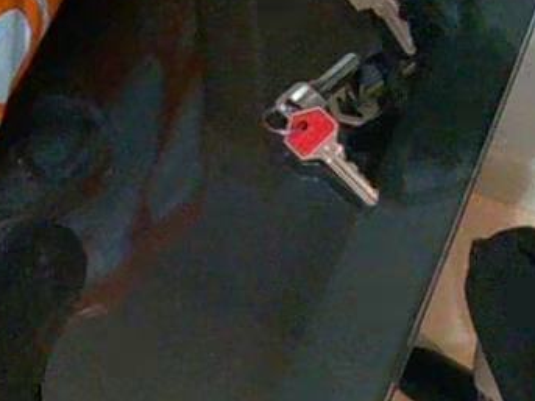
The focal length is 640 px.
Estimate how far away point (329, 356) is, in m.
0.253
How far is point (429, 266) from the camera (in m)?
0.263
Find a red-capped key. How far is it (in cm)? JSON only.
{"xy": [312, 128], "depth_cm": 27.9}
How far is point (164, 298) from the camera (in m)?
0.267
